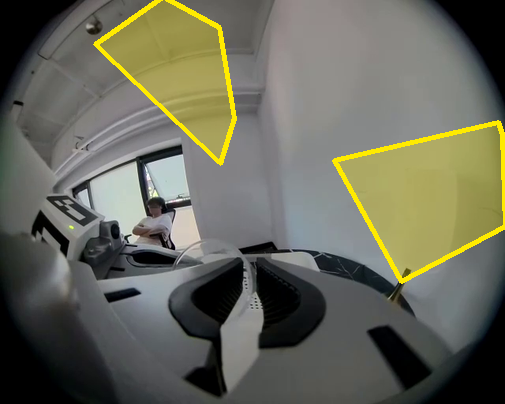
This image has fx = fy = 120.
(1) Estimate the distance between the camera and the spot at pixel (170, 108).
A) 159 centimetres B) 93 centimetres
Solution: B) 93 centimetres
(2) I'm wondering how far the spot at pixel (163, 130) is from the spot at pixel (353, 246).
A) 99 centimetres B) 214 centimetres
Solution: B) 214 centimetres
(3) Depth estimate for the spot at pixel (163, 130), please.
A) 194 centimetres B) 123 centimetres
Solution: B) 123 centimetres
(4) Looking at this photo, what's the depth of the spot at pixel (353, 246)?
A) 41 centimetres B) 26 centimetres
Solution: A) 41 centimetres
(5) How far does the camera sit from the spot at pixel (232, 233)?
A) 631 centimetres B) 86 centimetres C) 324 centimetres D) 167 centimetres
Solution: D) 167 centimetres
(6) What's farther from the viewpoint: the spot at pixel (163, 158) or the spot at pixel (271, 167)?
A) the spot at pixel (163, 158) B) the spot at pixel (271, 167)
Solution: A) the spot at pixel (163, 158)
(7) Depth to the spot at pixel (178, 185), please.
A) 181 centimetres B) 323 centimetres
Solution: A) 181 centimetres
